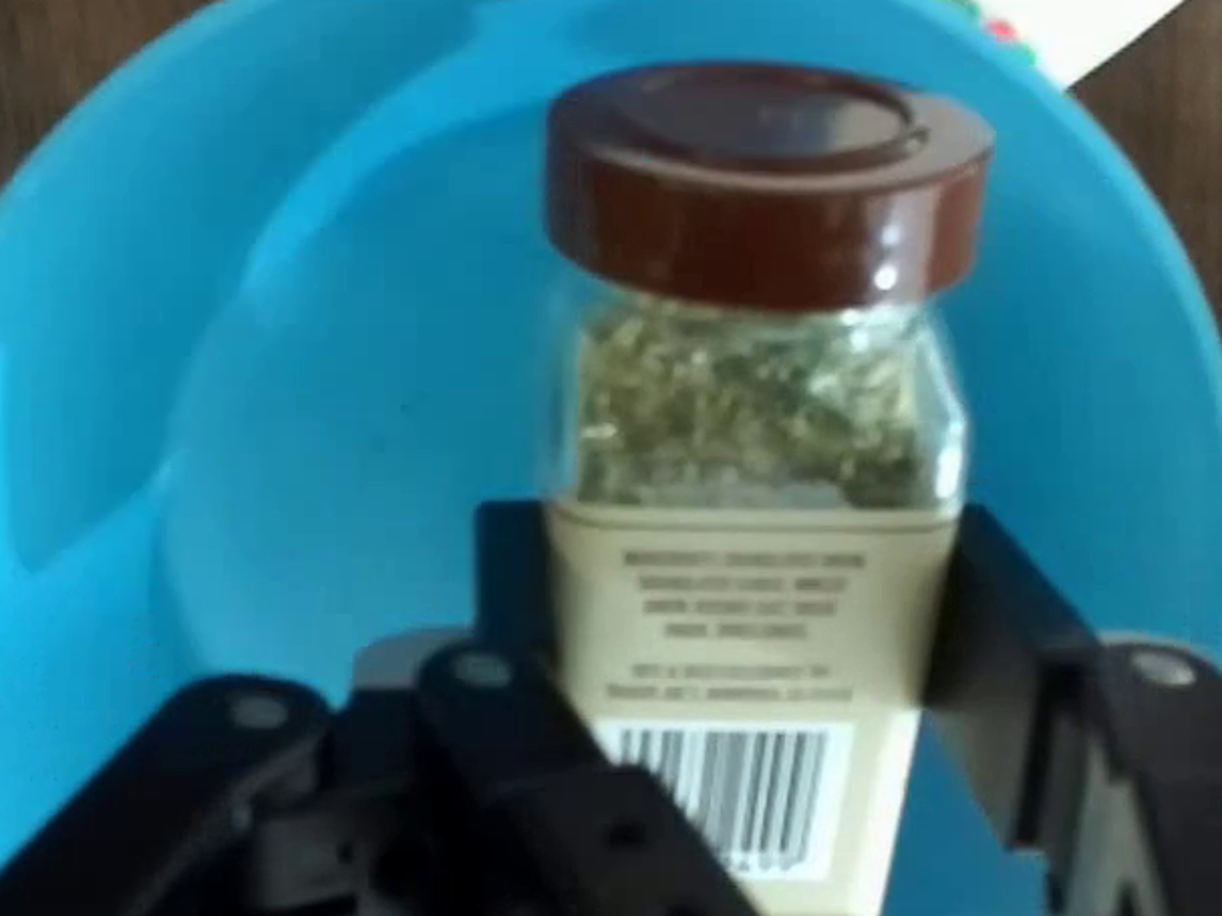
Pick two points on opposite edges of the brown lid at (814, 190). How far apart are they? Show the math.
True size ≈ 4.1 cm
Edges: (548, 168), (979, 204)
Apparent size = sqrt((979 - 548)^2 + (204 - 168)^2) = 433 px
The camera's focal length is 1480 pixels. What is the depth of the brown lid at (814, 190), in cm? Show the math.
Distance = focal length * true size / apparent size = 1480 * 4.1 / 433 = 14.0 cm
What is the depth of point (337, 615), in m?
0.252
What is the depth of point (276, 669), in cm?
25.3
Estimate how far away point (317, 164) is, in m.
0.229
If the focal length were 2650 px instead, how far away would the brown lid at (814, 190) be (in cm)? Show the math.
Distance = focal length * true size / apparent size = 2650 * 4.1 / 433 = 25.1 cm
